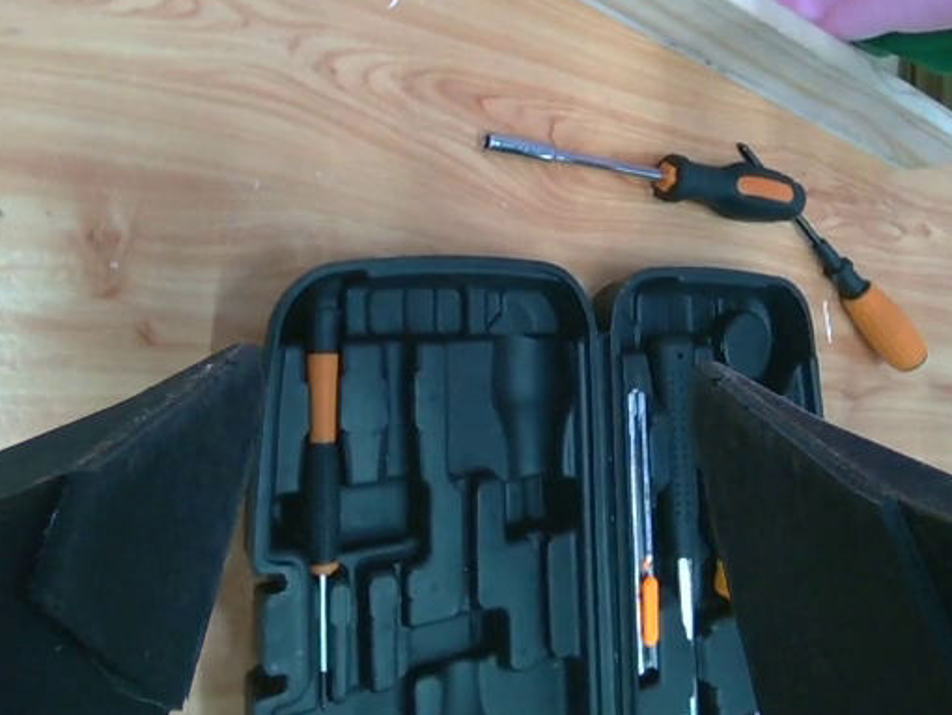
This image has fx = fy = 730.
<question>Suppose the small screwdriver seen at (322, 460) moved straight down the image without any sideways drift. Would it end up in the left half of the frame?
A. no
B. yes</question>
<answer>B</answer>
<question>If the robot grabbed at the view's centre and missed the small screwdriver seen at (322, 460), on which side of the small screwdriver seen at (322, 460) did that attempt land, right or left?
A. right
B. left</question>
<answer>A</answer>
